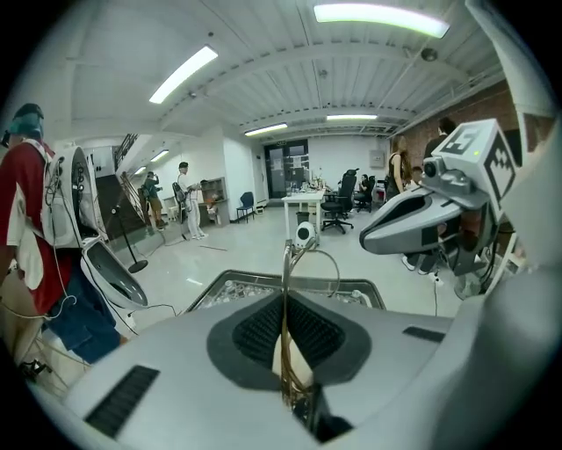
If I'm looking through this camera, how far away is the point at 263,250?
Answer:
roughly 7 feet
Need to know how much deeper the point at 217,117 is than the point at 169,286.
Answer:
roughly 4 feet
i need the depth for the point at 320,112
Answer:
roughly 9 feet
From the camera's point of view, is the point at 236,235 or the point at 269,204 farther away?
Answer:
the point at 269,204
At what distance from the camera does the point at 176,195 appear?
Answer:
roughly 8 feet
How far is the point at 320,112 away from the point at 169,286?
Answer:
roughly 15 feet
